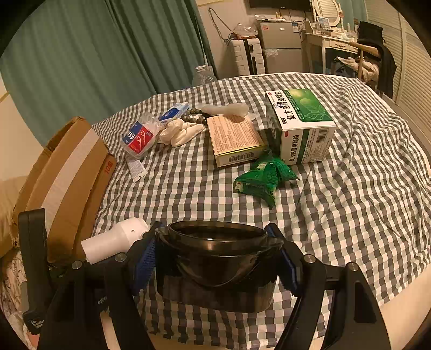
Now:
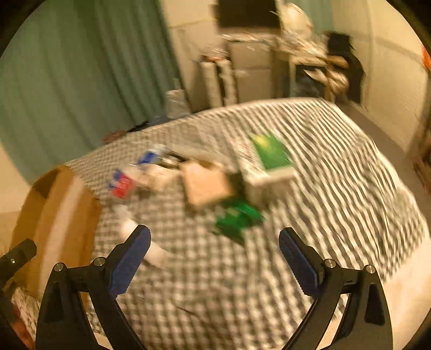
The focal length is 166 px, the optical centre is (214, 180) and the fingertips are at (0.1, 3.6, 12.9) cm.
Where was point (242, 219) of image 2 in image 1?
[273, 174]
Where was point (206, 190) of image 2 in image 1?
[232, 142]
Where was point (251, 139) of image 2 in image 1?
[286, 91]
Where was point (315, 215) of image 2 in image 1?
[353, 183]
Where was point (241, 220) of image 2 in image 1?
[271, 176]
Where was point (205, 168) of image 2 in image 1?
[232, 122]
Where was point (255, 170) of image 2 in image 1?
[290, 119]
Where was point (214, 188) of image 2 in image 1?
[242, 140]
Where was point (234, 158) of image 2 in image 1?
[264, 117]
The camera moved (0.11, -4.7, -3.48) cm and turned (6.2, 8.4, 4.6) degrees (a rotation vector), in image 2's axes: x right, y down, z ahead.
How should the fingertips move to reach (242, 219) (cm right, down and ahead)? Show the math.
Same point in image 1: (273, 174)
Lens distortion: small
Without the rotation = (273, 174) rotated by (-6.2, -8.4, -4.6) degrees = (247, 188)
Parallax in y = 188 - 219 = -31 px
Pixels from centre = 188 - 180 = 8 px
Depth = (focal length × move down - pixels from centre × move ahead) / parallax = (166 × (-4.7) - 8 × (-3.48)) / (-31) = (-780.2 - (-27.84)) / (-31) = -752.36 / (-31) = 24.3 cm
Right of the camera = (x - centre x) × depth / focal length = (242 - 214) × 24.3 / 166 = 4.1 cm
Down from the camera = (y - centre y) × depth / focal length = (219 - 180) × 24.3 / 166 = 5.7 cm
From the fingertips = (right, down, depth) - fingertips = (4.1, 5.7, 24.3) - (0.1, 3.6, 12.9) = (4.0, 2.1, 11.4) cm
Is that point where the fingertips would close? no
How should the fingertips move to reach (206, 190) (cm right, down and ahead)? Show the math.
Same point in image 1: (232, 142)
Lens distortion: small
Without the rotation = (232, 142) rotated by (-6.2, -8.4, -4.6) degrees = (205, 160)
Parallax in y = 160 - 190 = -30 px
Pixels from centre = 160 - 180 = -20 px
Depth = (focal length × move down - pixels from centre × move ahead) / parallax = (166 × (-4.7) - (-20) × (-3.48)) / (-30) = (-780.2 - 69.6) / (-30) = -849.8 / (-30) = 28.3 cm
Right of the camera = (x - centre x) × depth / focal length = (206 - 214) × 28.3 / 166 = -1.4 cm
Down from the camera = (y - centre y) × depth / focal length = (190 - 180) × 28.3 / 166 = 1.7 cm
From the fingertips = (right, down, depth) - fingertips = (-1.4, 1.7, 28.3) - (0.1, 3.6, 12.9) = (-1.5, -1.9, 15.4) cm
Is that point where the fingertips would close? no
